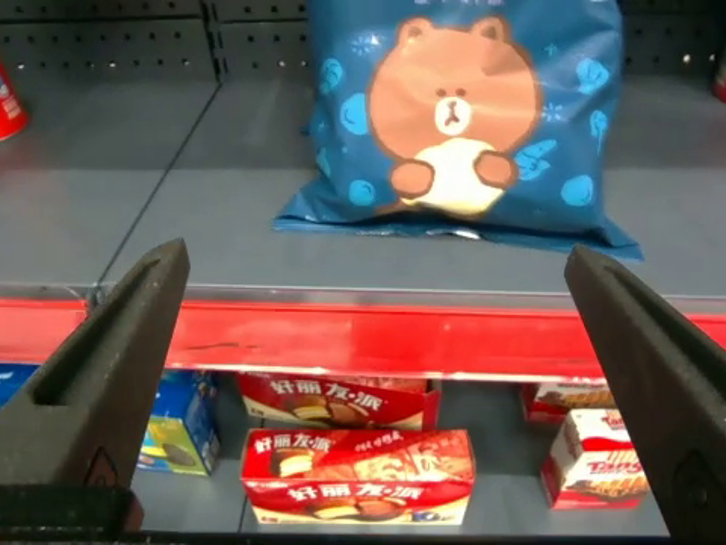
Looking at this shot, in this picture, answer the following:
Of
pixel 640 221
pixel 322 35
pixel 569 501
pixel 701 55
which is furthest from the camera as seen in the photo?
pixel 569 501

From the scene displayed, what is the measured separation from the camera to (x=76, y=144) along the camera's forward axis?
1.297 feet

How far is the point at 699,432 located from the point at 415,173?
20.0 centimetres

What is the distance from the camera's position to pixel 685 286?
0.267 metres

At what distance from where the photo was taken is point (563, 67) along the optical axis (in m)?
0.249

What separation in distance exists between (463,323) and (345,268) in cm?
7.1

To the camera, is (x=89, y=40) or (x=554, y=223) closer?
(x=554, y=223)

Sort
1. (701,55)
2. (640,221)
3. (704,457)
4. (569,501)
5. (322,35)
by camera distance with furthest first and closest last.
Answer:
(569,501)
(701,55)
(640,221)
(322,35)
(704,457)

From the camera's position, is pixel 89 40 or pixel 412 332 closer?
pixel 412 332

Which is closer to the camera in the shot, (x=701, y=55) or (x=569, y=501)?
(x=701, y=55)

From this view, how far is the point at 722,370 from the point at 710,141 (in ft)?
1.222

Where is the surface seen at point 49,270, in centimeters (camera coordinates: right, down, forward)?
(-18.3, -0.1, 28.4)

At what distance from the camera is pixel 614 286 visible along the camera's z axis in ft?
0.348

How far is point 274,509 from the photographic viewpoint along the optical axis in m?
0.554

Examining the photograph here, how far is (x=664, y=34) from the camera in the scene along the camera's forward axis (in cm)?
44.5

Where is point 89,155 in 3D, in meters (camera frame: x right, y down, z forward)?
(-0.213, -0.092, 0.382)

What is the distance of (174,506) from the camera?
59.7cm

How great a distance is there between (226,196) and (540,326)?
8.42 inches

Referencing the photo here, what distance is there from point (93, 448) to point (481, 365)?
0.730 ft

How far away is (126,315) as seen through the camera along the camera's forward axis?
9.4 cm

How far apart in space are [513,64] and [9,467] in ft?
0.842

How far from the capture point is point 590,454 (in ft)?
1.677

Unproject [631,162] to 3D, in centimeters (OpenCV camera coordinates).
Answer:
(19.0, -7.8, 35.7)
